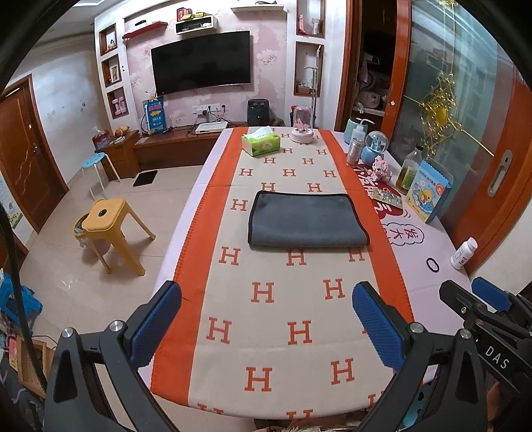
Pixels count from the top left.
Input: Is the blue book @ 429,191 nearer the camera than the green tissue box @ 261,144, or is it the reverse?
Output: The blue book.
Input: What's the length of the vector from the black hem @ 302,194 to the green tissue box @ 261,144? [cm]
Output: 30.7 cm.
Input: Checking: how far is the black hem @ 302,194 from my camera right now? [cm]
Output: 59.1 cm.
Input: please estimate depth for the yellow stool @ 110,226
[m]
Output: 0.940 m.
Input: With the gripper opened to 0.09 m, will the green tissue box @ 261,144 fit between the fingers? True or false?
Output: False.
